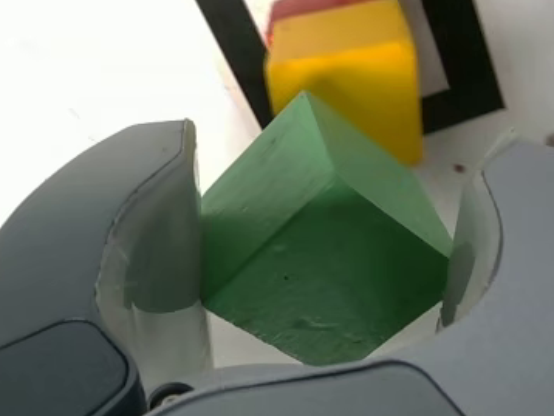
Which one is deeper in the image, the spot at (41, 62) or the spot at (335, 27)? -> spot at (41, 62)
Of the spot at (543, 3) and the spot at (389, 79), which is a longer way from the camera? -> spot at (543, 3)
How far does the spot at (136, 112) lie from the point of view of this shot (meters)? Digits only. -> 0.270
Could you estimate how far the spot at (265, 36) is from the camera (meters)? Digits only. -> 0.246
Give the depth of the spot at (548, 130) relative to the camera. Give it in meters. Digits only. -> 0.266
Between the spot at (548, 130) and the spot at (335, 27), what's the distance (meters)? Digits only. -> 0.126
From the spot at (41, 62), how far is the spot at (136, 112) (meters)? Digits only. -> 0.048
